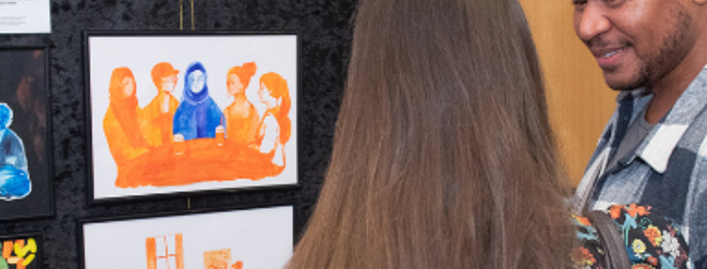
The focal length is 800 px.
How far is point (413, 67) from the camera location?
0.81m

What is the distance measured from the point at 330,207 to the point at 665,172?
0.60 metres

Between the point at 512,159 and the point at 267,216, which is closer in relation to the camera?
the point at 512,159

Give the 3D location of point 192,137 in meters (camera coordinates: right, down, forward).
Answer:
(-0.35, 0.01, 1.71)

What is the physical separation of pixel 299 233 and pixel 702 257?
96 centimetres

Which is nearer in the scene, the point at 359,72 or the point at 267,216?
the point at 359,72

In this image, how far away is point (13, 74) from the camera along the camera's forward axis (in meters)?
1.54

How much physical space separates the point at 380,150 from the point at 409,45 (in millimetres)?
110

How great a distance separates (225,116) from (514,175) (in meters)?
1.03

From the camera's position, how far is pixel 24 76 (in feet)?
5.07

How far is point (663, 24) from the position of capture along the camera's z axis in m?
1.27

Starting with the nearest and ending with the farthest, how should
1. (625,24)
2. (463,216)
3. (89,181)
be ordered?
(463,216)
(625,24)
(89,181)

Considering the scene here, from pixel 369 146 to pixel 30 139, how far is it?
1.00 meters

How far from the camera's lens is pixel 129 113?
5.40ft

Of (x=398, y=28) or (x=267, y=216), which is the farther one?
(x=267, y=216)

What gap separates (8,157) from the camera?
1.54m

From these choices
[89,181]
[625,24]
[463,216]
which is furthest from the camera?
[89,181]

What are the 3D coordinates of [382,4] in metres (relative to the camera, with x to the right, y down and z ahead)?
(0.03, -0.13, 0.84)

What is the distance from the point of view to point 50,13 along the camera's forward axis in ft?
5.14

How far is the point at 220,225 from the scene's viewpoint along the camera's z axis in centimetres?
175

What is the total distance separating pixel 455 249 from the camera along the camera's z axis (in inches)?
30.6

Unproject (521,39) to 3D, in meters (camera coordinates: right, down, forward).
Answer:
(0.17, -0.10, 0.85)

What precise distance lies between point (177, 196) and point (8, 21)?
50 centimetres
